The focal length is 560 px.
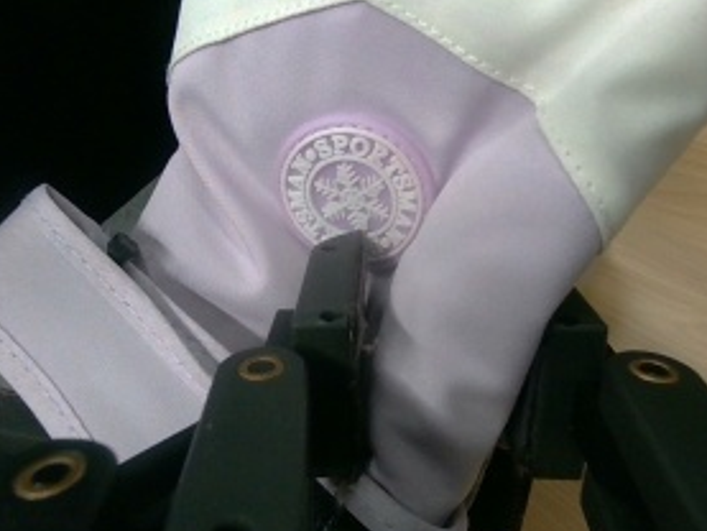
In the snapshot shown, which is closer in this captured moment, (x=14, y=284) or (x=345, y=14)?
(x=345, y=14)

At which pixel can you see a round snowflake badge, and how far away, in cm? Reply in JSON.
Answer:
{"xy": [348, 190], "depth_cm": 8.8}

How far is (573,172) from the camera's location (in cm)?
6.8

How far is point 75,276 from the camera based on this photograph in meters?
0.105

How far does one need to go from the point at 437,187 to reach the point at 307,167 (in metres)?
0.021

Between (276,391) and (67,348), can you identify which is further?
(67,348)

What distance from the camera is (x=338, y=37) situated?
8.1 cm

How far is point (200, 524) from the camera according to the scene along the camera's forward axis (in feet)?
0.156

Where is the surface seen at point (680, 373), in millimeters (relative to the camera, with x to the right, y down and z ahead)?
(42, 14, 70)

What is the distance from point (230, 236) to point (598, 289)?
232 mm

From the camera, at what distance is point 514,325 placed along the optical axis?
7.5 centimetres

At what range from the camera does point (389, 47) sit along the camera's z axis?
0.256 feet

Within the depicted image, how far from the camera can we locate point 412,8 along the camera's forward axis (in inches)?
2.96

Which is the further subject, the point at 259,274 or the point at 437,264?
the point at 259,274

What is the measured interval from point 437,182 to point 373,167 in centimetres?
1.0

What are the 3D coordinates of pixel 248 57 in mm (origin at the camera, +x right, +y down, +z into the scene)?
(-16, -33, 87)

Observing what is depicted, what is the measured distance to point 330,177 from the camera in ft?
0.290

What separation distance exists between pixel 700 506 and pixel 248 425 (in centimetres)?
4.5
